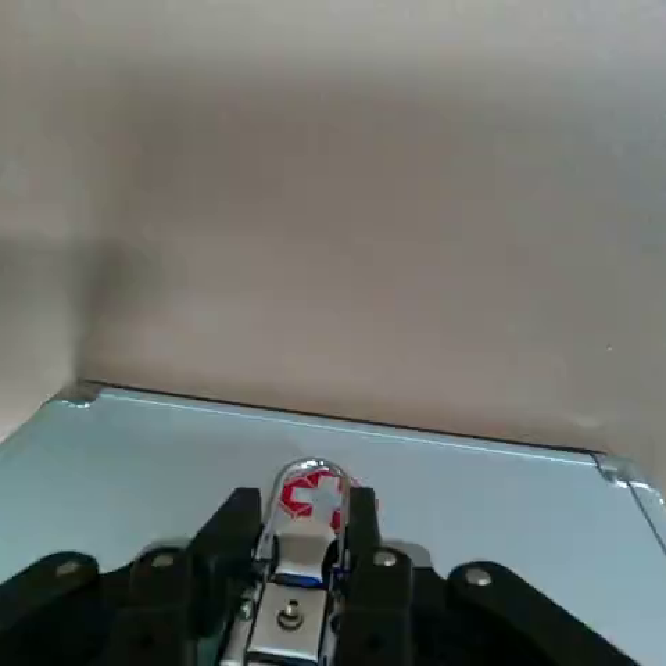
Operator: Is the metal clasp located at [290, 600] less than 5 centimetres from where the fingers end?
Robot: yes
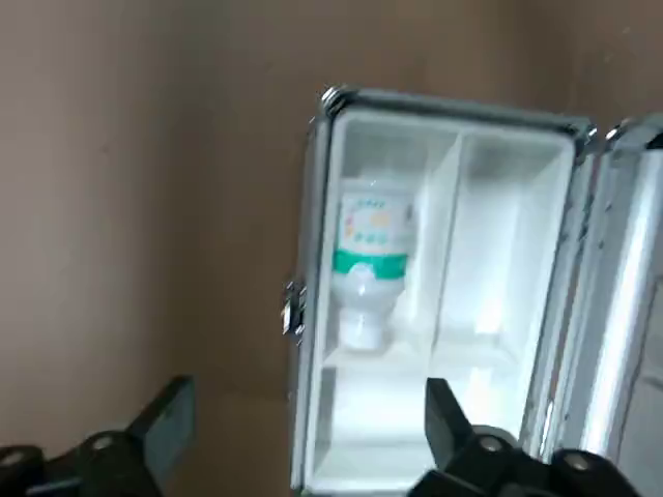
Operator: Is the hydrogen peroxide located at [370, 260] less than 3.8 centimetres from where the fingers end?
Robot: no
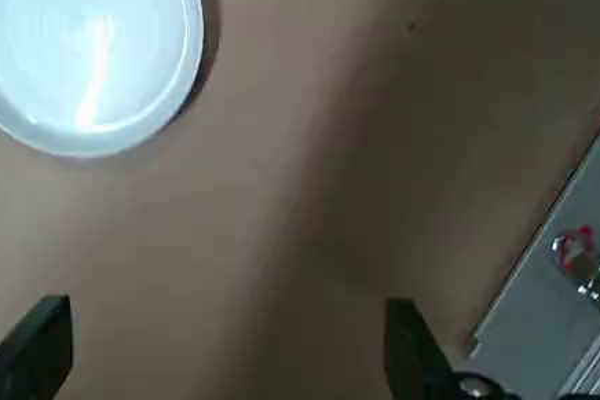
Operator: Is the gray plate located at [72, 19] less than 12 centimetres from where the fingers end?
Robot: no
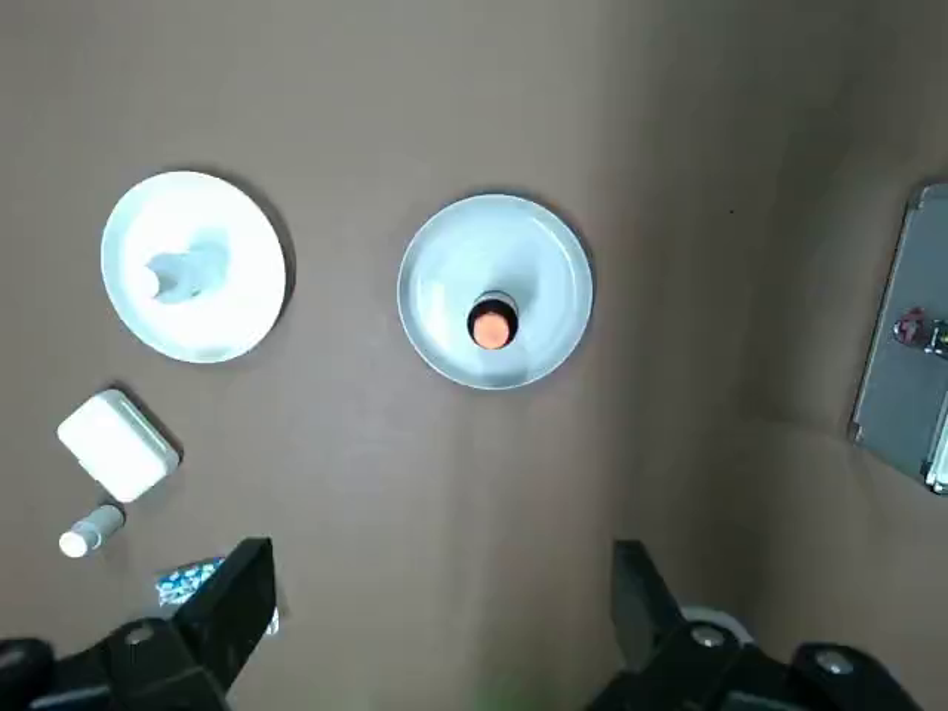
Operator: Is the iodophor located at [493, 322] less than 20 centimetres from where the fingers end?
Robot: no
